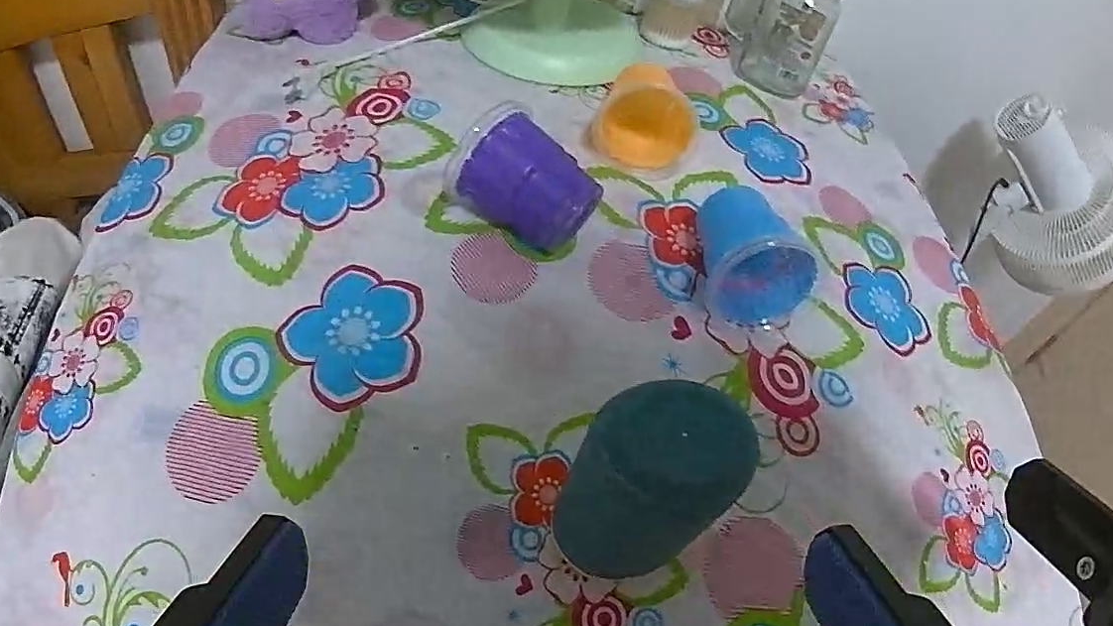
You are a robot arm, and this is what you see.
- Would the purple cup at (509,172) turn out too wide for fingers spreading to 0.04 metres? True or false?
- true
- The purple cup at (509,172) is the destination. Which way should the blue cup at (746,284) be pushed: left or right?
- left
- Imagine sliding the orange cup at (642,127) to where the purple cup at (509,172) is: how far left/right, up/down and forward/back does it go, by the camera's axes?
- left: 0.096 metres, down: 0.067 metres, back: 0.099 metres
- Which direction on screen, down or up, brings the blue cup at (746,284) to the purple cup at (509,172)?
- up
